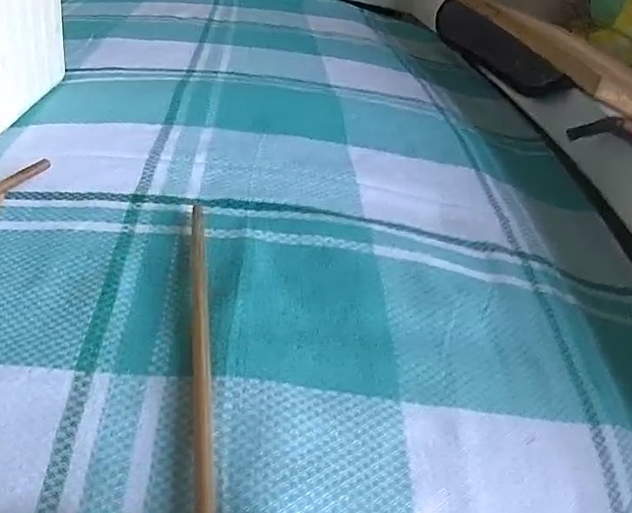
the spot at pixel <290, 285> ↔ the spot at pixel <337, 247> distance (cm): 3.3
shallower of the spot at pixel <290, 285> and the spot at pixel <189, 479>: spot at pixel <189, 479>
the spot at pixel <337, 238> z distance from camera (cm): 22.0
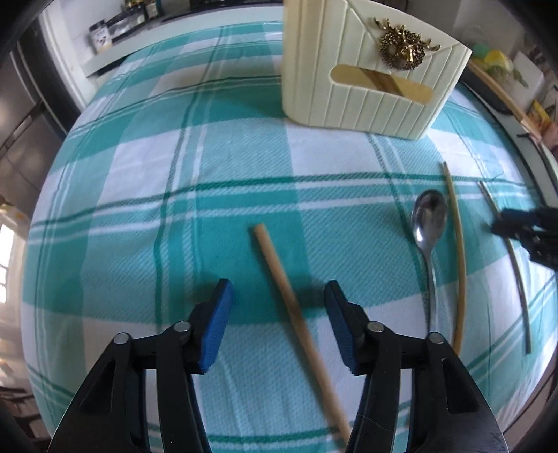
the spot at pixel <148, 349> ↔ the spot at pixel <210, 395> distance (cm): 5.9
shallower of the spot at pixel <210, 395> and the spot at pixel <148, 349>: spot at pixel <148, 349>
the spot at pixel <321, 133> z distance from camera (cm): 17.5
